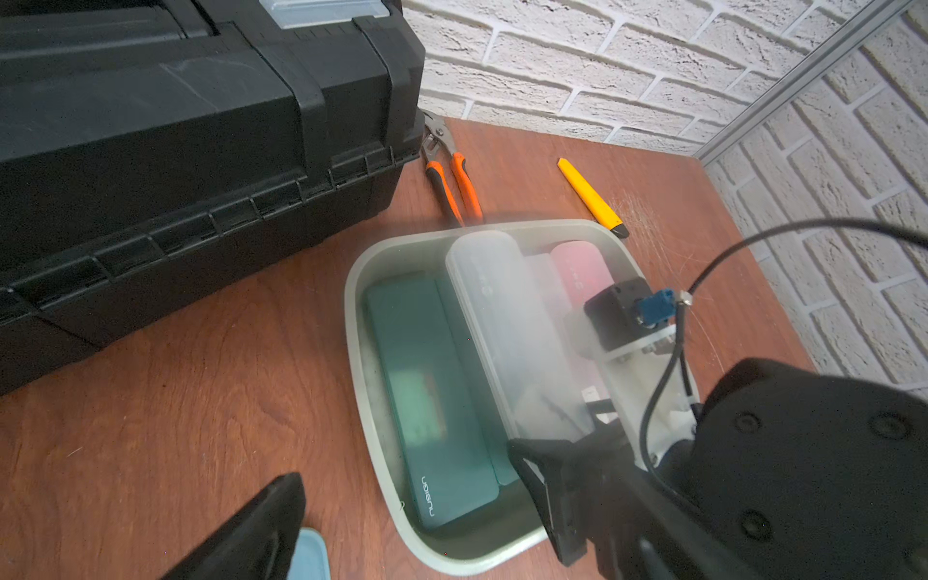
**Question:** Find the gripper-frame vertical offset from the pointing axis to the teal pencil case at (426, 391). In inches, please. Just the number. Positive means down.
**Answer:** 4

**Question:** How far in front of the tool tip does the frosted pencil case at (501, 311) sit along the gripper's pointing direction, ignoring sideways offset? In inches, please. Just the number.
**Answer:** 7

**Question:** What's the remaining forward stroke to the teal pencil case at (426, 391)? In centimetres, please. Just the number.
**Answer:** 16

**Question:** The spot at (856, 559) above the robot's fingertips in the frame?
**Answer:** no

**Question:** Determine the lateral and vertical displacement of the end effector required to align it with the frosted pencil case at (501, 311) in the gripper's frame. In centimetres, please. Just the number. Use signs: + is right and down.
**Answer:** (4, 5)

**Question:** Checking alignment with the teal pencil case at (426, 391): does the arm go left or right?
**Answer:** left

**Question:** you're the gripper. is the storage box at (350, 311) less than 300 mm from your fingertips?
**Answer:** yes

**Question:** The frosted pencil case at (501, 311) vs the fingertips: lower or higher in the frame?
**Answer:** higher

